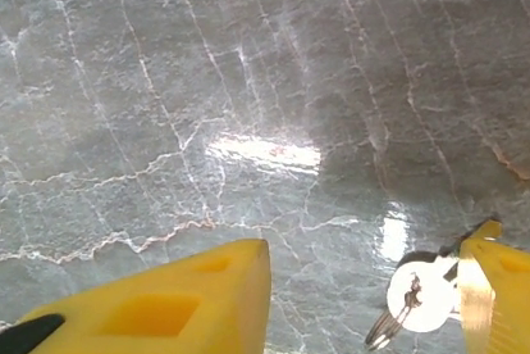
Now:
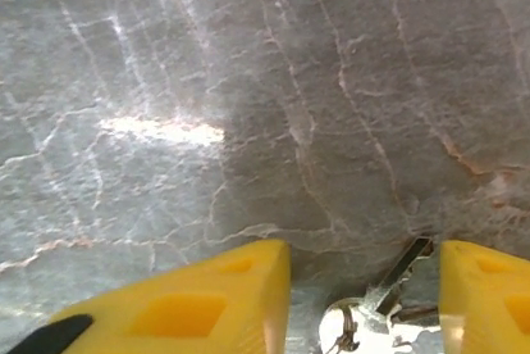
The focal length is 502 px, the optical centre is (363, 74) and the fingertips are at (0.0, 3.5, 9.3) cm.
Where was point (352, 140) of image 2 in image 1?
[419, 147]
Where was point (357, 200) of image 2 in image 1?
[423, 198]
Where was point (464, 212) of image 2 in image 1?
[513, 212]
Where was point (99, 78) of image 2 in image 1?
[227, 95]
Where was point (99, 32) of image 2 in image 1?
[228, 60]
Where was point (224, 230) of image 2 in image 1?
[316, 219]
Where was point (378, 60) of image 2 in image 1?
[439, 82]
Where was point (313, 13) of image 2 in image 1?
[387, 45]
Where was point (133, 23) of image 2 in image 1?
[253, 53]
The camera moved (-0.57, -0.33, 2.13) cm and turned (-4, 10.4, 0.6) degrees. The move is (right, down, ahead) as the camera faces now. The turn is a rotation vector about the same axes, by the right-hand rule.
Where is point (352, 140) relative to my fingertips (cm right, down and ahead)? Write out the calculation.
Match in image 1: (419, 147)
Lens distortion: small
Corrected for the turn = (419, 147) rotated by (4, -10.4, -0.6) degrees = (328, 111)
Parallax in y = 111 - 140 = -29 px
Pixels from centre = 111 - 74 = 37 px
Depth = (focal length · move down - pixels from centre · move ahead) / parallax = (502 · (-0.33) - 37 · 2.13) / (-29) = (-165.66 - 78.81) / (-29) = -244.47 / (-29) = 8.4 cm
Right of the camera = (x - centre x) · depth / focal length = (352 - 363) · 8.4 / 502 = -0.2 cm
Down from the camera = (y - centre y) · depth / focal length = (140 - 74) · 8.4 / 502 = 1.1 cm
From the fingertips = (right, down, depth) - fingertips = (-0.2, 1.1, 8.4) - (0.0, 3.5, 9.3) = (-0.2, -2.4, -0.9) cm
If I closed now, would that point be between the fingertips? no
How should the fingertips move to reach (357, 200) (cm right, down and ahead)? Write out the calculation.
Match in image 1: (423, 198)
Lens distortion: small
Corrected for the turn = (423, 198) rotated by (4, -10.4, -0.6) degrees = (332, 161)
Parallax in y = 161 - 200 = -39 px
Pixels from centre = 161 - 74 = 87 px
Depth = (focal length · move down - pixels from centre · move ahead) / parallax = (502 · (-0.33) - 87 · 2.13) / (-39) = (-165.66 - 185.31) / (-39) = -350.97 / (-39) = 9.0 cm
Right of the camera = (x - centre x) · depth / focal length = (357 - 363) · 9.0 / 502 = -0.1 cm
Down from the camera = (y - centre y) · depth / focal length = (200 - 74) · 9.0 / 502 = 2.3 cm
From the fingertips = (right, down, depth) - fingertips = (-0.1, 2.3, 9.0) - (0.0, 3.5, 9.3) = (-0.1, -1.2, -0.3) cm
If I closed now, would that point be between the fingertips? maybe
